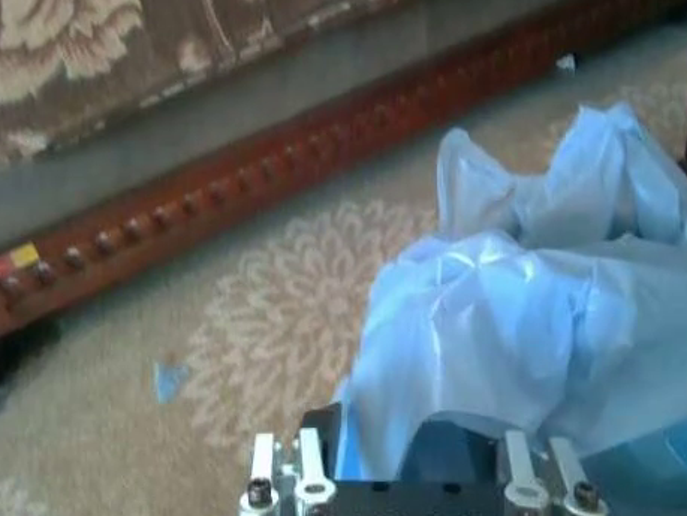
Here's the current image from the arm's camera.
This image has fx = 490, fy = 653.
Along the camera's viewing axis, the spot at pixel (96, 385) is seventy-one centimetres out.
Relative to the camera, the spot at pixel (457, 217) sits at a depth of twenty-nine centimetres.
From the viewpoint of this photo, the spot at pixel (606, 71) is one hundred two centimetres away.
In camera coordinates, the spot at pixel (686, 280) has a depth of nineteen centimetres.
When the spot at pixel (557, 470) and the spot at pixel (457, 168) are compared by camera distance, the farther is the spot at pixel (457, 168).
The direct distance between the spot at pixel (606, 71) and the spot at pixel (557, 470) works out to one hundred nine centimetres.
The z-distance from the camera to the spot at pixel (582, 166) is twenty-six centimetres.
